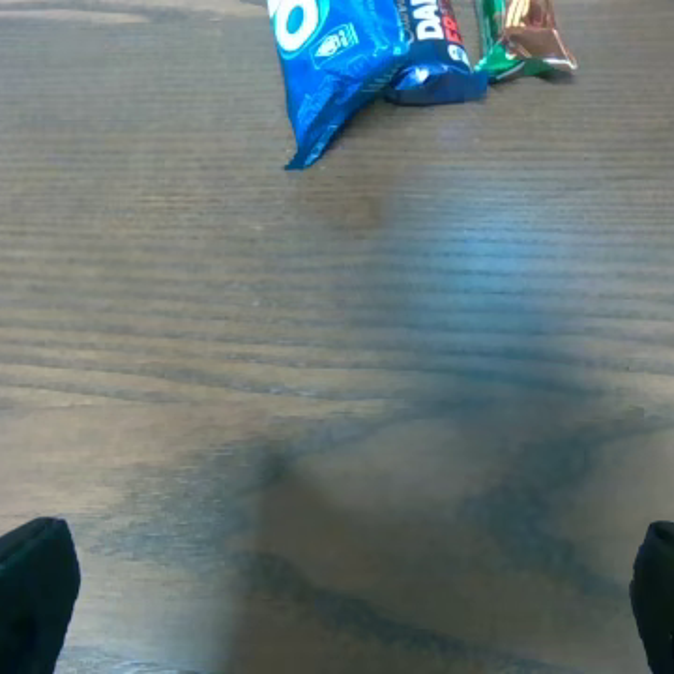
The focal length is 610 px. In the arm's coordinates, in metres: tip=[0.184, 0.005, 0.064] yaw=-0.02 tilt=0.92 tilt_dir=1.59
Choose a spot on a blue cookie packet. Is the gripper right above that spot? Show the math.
Blue cookie packet: at (341, 40)
Going straight down, the gripper lands at: (358, 590)
Error right in the image ≈ -0.004 m
Error up in the image ≈ 0.162 m
Image right, in the arm's axes = (cos(yaw), sin(yaw)) = (cos(-0.02), sin(-0.02)) = (1.000, -0.020)
Image up, in the arm's axes = (-sin(yaw), cos(yaw)) = (0.020, 1.000)
Move = error right × image right + error up × image up = -0.004 × (1.000, -0.020) + 0.162 × (0.020, 1.000) = (-0.001, 0.162) m
Goal = tip + move = (0.184, 0.005) + (-0.001, 0.162) = (0.183, 0.167) m
Length of the move = √((-0.001)² + 0.162²) = 0.162 m
Lined up (within 0.02 m)? 0.162 ≥ 0.02, so no
